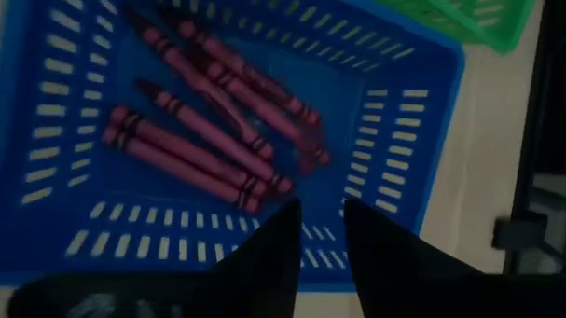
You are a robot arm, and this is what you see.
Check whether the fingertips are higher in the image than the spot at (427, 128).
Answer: No.
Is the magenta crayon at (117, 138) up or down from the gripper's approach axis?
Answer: Up.
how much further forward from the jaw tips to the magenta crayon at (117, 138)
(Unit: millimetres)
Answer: 29 millimetres.
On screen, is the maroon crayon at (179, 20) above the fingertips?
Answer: Yes.
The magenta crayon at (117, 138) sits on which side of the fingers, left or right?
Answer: Left.
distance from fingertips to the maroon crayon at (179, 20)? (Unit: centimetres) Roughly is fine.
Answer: 11 centimetres.
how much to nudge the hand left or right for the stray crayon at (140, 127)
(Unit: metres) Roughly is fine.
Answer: 0.08 metres left.
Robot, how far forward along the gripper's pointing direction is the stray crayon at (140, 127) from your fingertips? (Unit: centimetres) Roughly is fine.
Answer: 3 centimetres.
